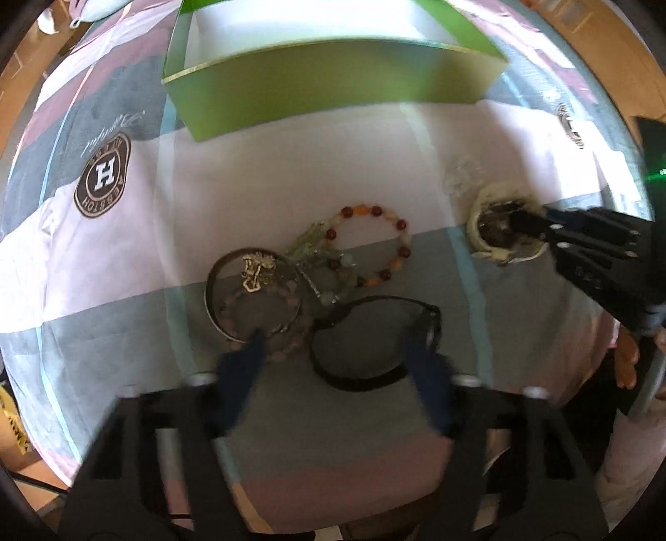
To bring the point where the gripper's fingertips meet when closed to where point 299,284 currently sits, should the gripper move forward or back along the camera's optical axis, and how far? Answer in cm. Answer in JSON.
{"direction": "forward", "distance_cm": 2.8}

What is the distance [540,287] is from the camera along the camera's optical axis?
7.14 inches

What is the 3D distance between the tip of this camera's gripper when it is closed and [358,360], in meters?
0.040

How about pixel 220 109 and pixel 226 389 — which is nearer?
pixel 226 389

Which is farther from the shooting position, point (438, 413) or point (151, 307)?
point (151, 307)

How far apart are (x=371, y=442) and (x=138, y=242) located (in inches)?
8.64

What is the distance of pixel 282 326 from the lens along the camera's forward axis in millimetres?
153

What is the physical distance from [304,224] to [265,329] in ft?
0.234

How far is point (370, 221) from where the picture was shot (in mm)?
170

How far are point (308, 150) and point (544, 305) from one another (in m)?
0.250

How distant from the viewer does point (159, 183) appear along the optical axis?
0.510ft

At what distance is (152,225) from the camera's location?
0.151 metres

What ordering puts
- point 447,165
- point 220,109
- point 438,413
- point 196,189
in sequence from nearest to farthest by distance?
point 438,413 → point 220,109 → point 196,189 → point 447,165

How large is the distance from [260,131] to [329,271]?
11.8 centimetres

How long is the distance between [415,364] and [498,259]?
0.118 meters

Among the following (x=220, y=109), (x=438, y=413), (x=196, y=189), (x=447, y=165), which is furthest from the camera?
(x=447, y=165)

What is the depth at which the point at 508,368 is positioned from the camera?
0.545ft

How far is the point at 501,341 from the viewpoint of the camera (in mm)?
169

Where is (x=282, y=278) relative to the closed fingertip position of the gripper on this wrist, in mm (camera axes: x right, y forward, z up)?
(-31, 27, 26)

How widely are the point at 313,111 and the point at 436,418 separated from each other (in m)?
0.207

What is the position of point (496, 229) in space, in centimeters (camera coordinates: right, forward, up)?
(13.3, 17.6, 2.9)

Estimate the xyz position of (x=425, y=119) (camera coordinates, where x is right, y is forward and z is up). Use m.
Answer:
(0.082, 0.190, 0.129)

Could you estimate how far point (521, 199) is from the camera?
157 millimetres

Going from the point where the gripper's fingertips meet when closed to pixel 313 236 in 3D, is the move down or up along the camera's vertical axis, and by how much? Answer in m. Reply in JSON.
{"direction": "up", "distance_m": 0.053}

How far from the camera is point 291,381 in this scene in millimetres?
149

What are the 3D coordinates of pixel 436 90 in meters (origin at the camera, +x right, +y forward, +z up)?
(0.092, 0.175, 0.155)

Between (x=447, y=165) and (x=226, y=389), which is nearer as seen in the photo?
(x=226, y=389)
